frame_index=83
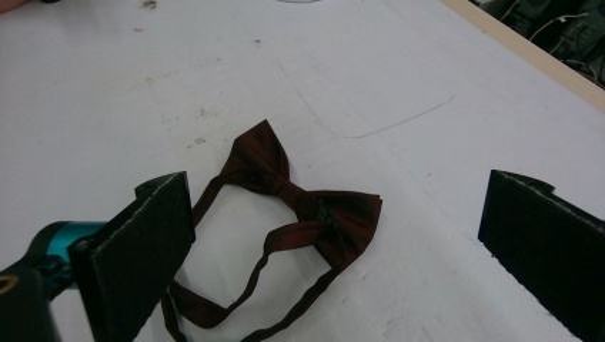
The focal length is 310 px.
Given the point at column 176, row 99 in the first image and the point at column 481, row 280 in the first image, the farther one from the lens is the point at column 176, row 99 in the first image.
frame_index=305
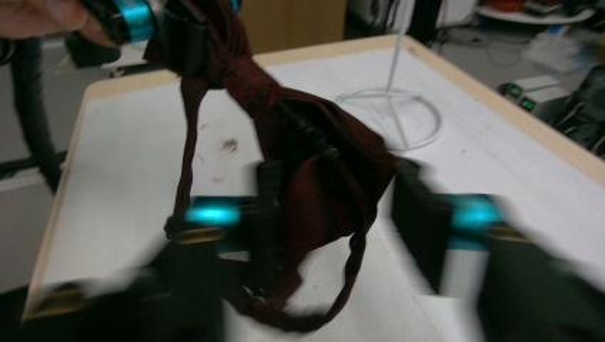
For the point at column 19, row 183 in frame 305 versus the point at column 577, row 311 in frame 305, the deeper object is the point at column 19, row 183 in frame 305.
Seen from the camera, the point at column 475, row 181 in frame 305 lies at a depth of 314 millimeters.
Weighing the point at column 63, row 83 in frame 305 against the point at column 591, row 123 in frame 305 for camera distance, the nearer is the point at column 591, row 123 in frame 305.
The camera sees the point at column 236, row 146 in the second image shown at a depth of 357 millimeters.
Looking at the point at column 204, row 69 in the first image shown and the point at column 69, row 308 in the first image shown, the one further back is the point at column 204, row 69 in the first image shown.
